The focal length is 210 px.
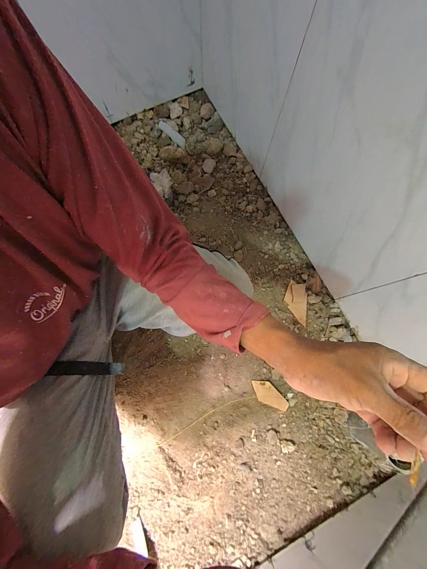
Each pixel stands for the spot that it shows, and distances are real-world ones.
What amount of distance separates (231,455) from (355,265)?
59.9cm

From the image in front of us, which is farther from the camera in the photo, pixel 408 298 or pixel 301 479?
pixel 301 479

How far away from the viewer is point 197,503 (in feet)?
1.785

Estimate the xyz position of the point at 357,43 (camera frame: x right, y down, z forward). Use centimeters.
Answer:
(24.9, -41.8, 35.5)

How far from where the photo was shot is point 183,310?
0.285 metres

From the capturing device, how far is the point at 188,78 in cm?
85.2

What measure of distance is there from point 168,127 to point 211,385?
0.963 metres

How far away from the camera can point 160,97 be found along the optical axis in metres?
0.856

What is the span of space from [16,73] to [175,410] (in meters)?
0.665

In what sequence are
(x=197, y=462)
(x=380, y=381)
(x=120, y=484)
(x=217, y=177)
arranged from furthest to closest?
(x=217, y=177) > (x=197, y=462) > (x=120, y=484) > (x=380, y=381)

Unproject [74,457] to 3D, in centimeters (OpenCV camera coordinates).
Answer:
(-19.5, 24.2, 28.7)

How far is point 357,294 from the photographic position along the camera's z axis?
54.8 centimetres

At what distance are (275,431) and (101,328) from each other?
21.17 inches

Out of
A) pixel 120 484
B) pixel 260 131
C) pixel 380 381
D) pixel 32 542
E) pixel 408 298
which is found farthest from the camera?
pixel 260 131

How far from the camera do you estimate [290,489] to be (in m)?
0.558

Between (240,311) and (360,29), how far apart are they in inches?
20.07

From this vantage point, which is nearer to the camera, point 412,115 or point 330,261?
point 412,115

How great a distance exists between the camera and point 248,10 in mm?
640

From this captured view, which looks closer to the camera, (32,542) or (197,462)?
(32,542)

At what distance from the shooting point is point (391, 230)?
0.411m

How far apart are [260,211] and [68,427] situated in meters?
0.749

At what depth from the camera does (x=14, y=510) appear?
0.785ft

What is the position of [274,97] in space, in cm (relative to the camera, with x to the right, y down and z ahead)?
(24.1, -74.2, 81.5)
